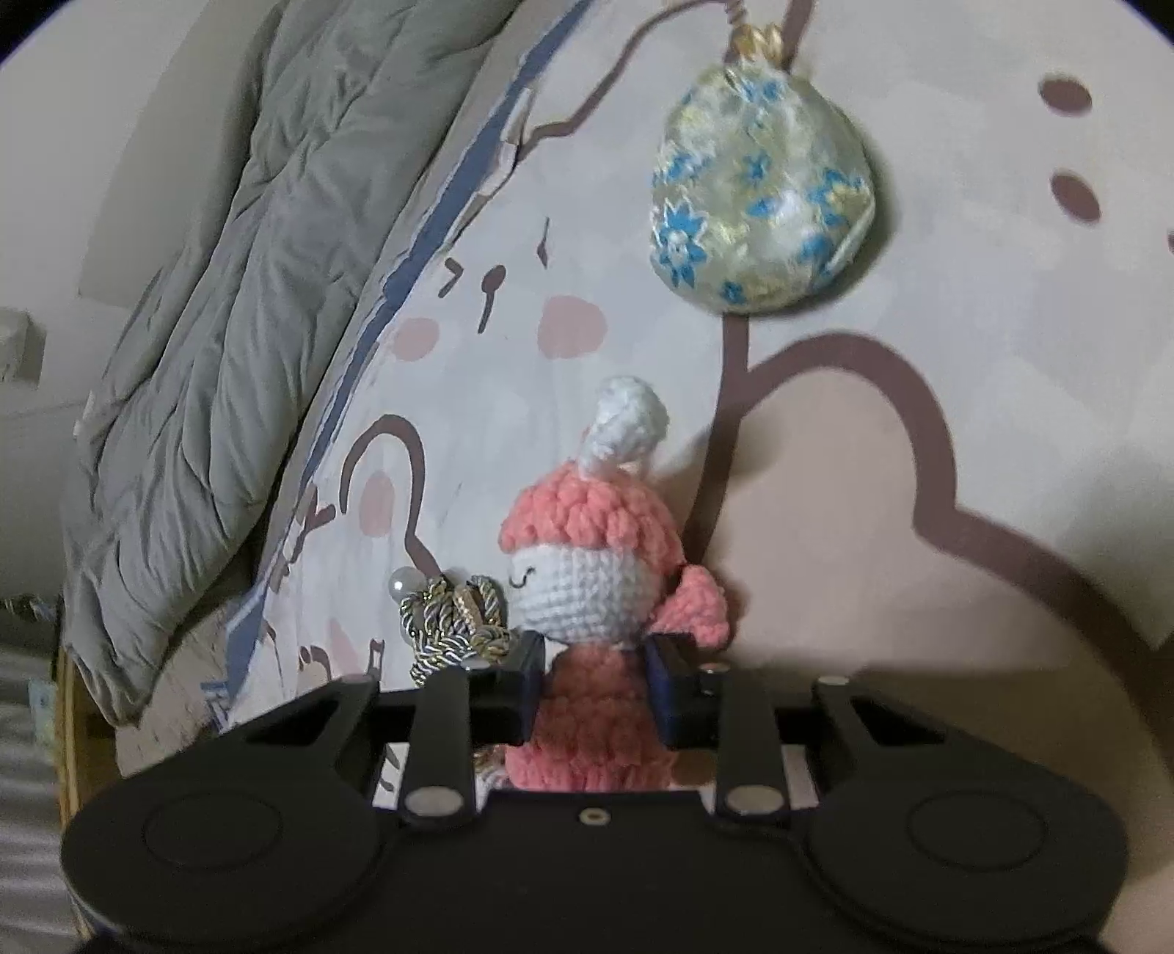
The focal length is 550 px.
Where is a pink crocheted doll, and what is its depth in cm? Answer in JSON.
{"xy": [588, 538], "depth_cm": 13.2}
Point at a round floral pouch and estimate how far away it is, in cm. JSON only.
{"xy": [764, 203], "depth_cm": 13.7}
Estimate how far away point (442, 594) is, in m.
0.230
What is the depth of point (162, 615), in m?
0.505
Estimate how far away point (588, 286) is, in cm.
21.8
